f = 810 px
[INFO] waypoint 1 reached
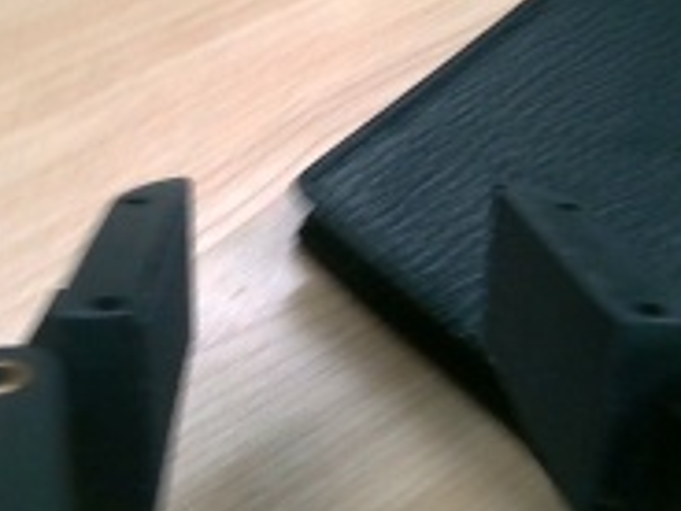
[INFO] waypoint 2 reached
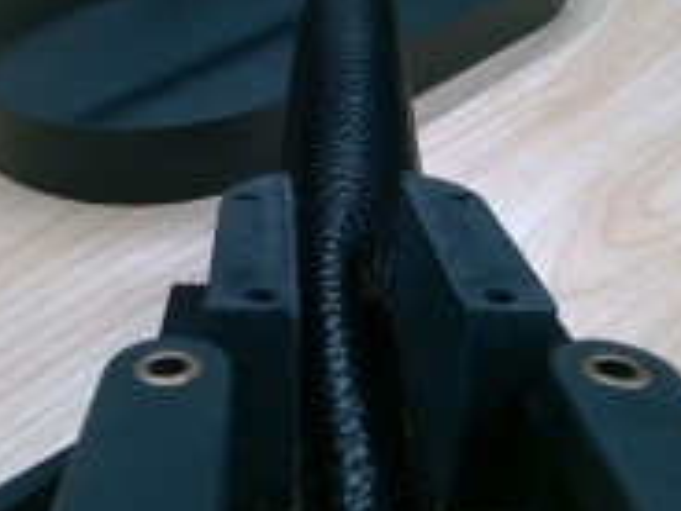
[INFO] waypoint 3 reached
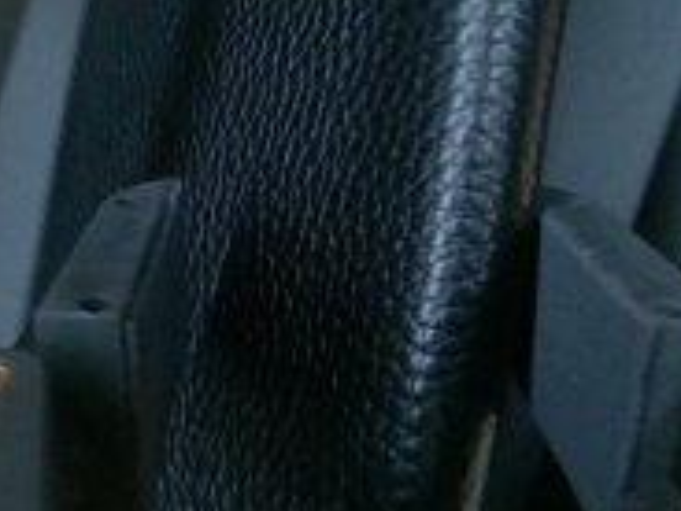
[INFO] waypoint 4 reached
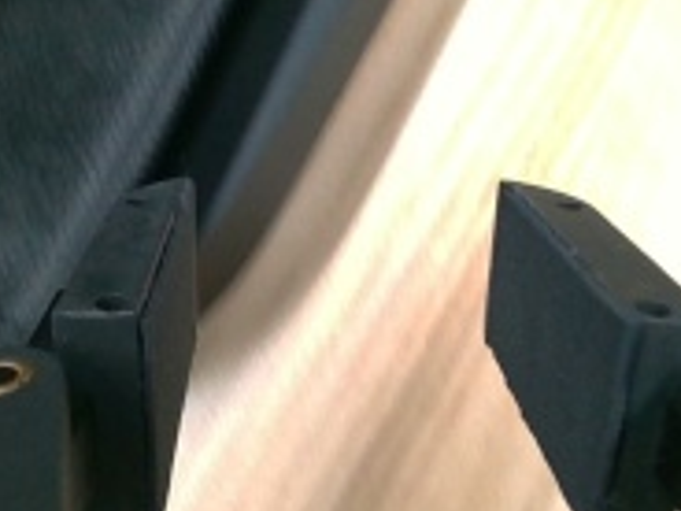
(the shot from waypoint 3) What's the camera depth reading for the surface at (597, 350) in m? 0.081 m
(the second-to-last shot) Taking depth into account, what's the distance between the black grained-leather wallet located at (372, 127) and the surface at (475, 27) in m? 0.016 m
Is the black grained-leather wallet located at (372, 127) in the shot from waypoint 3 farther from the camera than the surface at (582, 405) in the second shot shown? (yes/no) Yes
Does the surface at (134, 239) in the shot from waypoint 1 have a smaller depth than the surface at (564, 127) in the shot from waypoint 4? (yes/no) Yes
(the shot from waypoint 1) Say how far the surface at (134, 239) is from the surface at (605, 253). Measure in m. 0.049 m
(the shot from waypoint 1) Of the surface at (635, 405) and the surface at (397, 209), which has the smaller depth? The surface at (635, 405)
